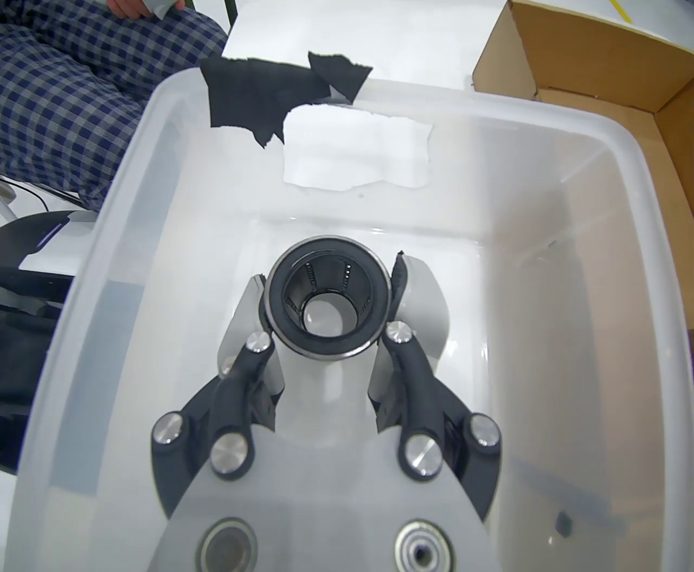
- Compare the depth of the spot at pixel (503, 279) and the white label seen at (357, 155); which is closer to the camera?
= white label seen at (357, 155)
- Which is closer: the spot at pixel (187, 26), the spot at pixel (295, 176)?
= spot at pixel (295, 176)
- How much distance separates the camera from the spot at pixel (215, 36)? (in cm) A rough figure will do. Digits only.
= 36
- The spot at pixel (503, 279) and the white label seen at (357, 155): distance? (in cm) A rough figure will do. Digits only.
= 12
- Report the depth value at the spot at pixel (551, 503). (in cm) A rough figure will do. Digits only.
= 10
- How far away does the spot at pixel (129, 299) sit from the point where this was shot? (in cm) A rough figure will do. Digits only.
= 9
- Estimate how far from the lens the spot at pixel (612, 305) is. (in cm) A rough figure will do. Digits only.
= 9
